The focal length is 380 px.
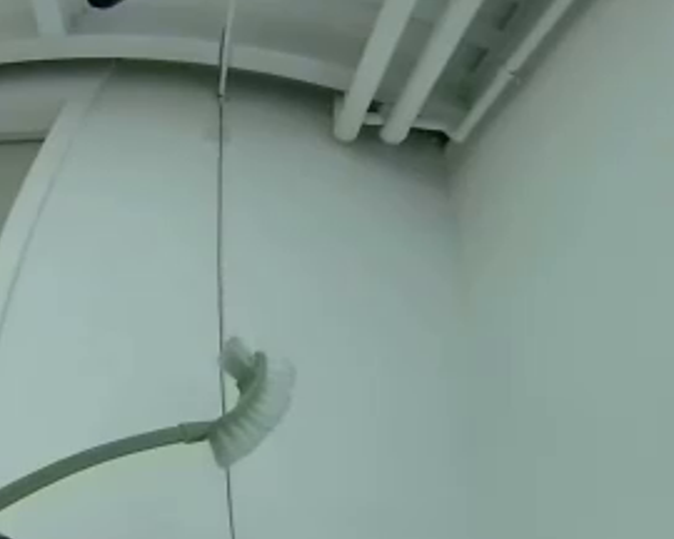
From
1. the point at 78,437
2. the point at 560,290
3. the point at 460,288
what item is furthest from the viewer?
the point at 460,288

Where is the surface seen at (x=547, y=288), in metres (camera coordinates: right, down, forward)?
(0.616, 0.023, 1.094)

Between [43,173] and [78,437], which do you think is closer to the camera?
[78,437]

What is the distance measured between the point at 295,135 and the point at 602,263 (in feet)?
3.811

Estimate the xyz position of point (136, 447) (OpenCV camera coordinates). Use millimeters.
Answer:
(-146, 121, 226)

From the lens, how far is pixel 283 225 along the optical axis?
1.302 m

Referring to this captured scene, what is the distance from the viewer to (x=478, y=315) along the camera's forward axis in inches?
52.31

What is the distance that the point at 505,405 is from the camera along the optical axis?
3.527 feet

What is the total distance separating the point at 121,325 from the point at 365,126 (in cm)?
133.9

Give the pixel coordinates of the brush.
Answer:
(103, 450)

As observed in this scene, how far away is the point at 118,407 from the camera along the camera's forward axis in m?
0.806

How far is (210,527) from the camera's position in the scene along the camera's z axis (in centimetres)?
71.0

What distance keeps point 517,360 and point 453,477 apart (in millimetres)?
407

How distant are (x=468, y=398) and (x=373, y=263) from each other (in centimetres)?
54.9

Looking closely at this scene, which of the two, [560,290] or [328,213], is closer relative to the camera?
[560,290]

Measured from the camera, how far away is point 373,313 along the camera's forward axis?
1.226m

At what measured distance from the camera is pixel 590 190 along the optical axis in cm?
103.9

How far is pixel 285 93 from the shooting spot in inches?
68.58
